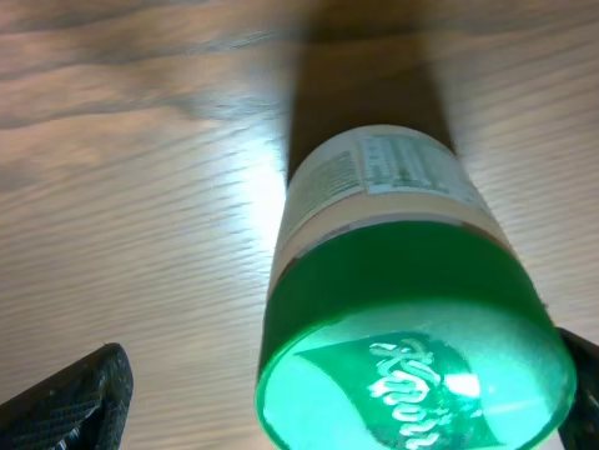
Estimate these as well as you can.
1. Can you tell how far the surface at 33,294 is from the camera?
about 184 mm
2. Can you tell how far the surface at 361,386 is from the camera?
about 78 mm
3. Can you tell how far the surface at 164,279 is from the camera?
about 178 mm
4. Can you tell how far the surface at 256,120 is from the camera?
about 138 mm
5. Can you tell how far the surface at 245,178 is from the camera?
about 150 mm
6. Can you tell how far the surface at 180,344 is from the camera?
about 200 mm
